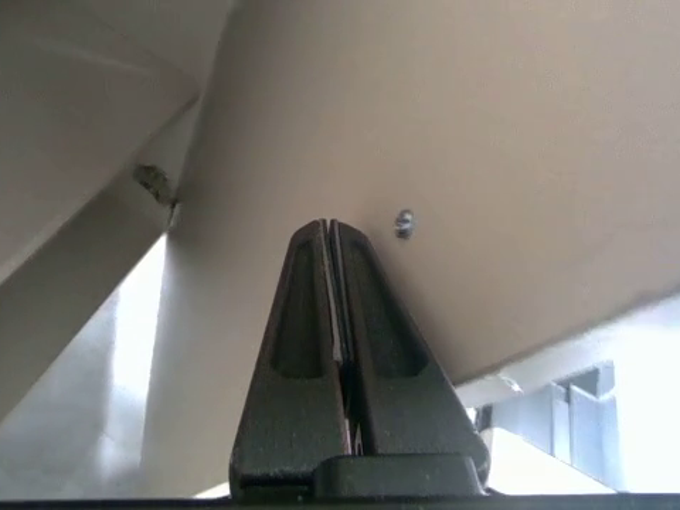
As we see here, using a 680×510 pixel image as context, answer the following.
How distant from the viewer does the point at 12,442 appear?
1.935 feet

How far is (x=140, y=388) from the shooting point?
709mm

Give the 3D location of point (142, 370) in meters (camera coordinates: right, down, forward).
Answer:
(-0.323, 0.189, 0.722)

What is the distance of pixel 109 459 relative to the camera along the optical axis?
64.3cm

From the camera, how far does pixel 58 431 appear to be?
24.55 inches

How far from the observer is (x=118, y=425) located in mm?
671

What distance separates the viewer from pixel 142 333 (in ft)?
2.463

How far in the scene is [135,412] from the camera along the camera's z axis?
0.690 meters

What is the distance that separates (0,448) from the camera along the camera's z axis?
580mm

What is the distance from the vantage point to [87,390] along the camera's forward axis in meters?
0.670
